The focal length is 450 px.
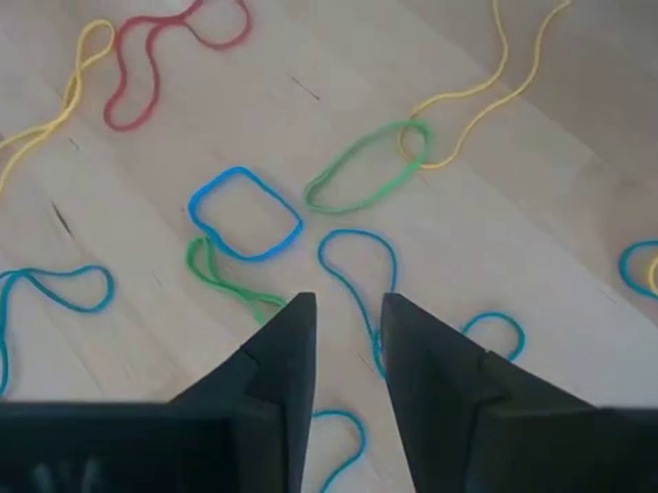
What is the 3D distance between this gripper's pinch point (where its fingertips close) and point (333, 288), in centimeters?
13.0

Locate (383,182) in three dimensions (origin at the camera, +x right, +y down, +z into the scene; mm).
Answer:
(29, -35, 245)

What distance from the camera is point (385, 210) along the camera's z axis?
24.3cm

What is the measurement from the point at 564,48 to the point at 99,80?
0.281 meters

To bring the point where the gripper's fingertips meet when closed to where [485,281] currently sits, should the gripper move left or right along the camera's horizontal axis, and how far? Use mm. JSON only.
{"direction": "right", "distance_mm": 74}

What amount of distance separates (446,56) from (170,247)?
191 millimetres

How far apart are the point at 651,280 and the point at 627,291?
1.1 cm

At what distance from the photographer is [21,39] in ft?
0.991

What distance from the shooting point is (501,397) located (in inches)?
2.40

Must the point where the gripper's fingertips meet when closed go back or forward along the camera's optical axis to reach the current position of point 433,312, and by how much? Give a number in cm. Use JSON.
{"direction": "forward", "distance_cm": 12.0}

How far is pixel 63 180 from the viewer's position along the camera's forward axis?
10.90 inches

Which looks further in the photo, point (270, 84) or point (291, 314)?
point (270, 84)

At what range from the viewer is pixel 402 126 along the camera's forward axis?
24.9cm

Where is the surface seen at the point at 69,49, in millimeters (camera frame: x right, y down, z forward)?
(-178, -135, 294)

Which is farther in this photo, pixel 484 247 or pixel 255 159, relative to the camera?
pixel 255 159

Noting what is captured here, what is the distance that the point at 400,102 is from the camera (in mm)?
252

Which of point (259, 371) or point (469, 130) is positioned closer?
point (259, 371)

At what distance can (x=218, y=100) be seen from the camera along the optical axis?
0.269 metres

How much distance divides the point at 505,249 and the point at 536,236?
0.055ft

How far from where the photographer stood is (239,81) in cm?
27.0

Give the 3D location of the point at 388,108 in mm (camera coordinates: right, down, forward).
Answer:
(33, -77, 252)

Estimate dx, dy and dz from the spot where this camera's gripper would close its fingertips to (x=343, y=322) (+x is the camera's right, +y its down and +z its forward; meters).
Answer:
(0.003, 0.022, 0.126)

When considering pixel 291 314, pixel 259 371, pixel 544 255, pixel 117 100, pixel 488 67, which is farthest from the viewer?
pixel 117 100

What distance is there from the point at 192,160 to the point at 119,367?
0.128 metres

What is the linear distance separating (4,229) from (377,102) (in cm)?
25.0

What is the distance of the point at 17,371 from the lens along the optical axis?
0.259 metres

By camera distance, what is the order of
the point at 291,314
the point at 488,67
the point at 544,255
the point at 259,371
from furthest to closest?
the point at 488,67
the point at 544,255
the point at 291,314
the point at 259,371
